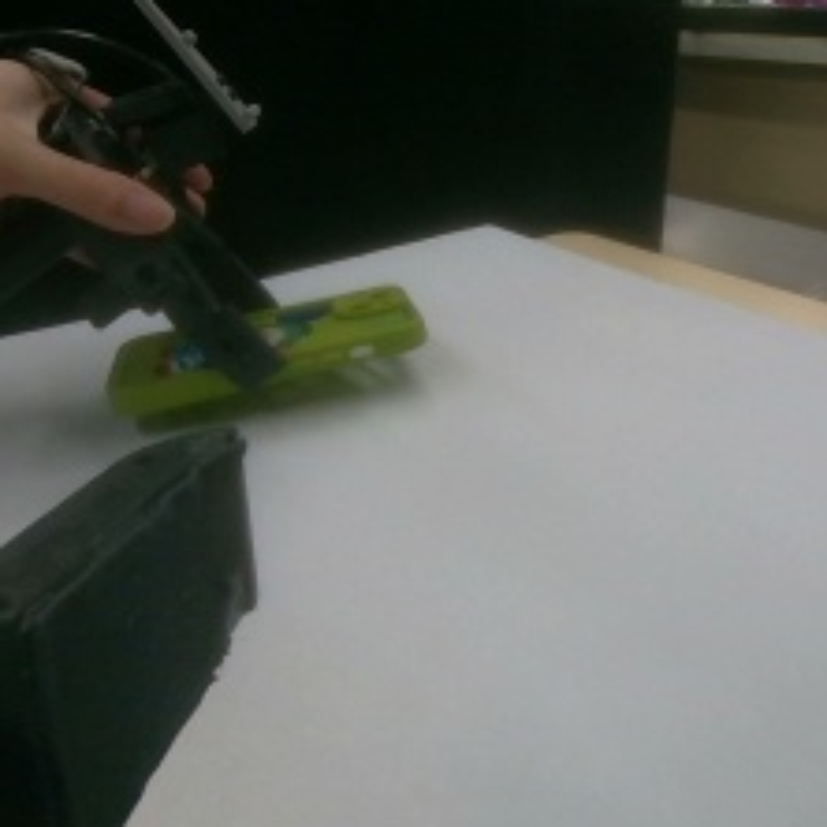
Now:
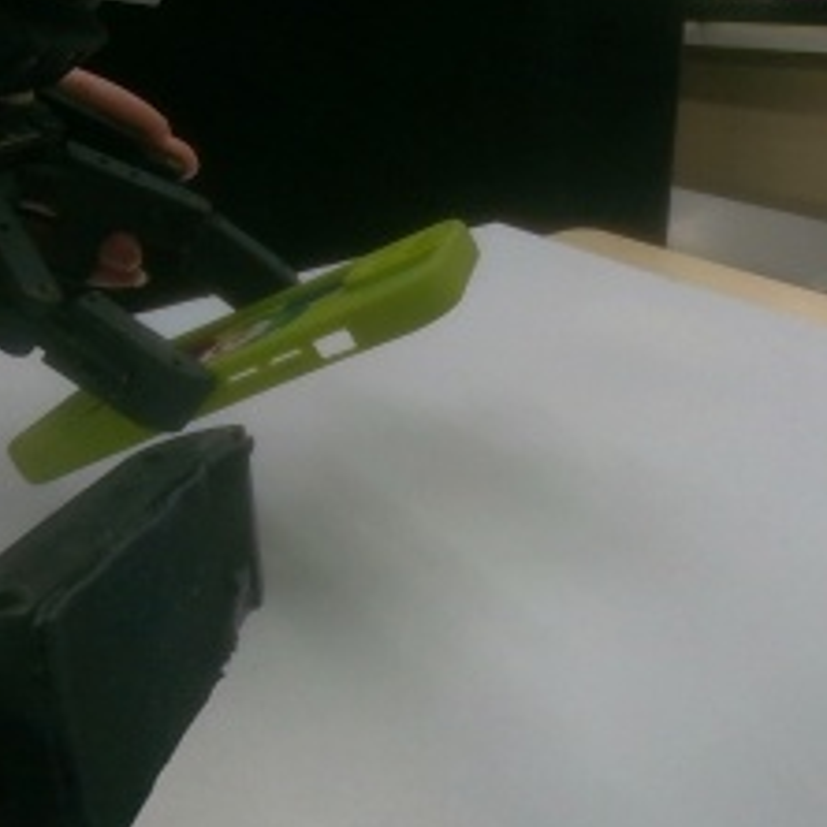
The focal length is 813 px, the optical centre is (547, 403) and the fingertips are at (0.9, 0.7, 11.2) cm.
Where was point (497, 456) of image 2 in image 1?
[484, 446]
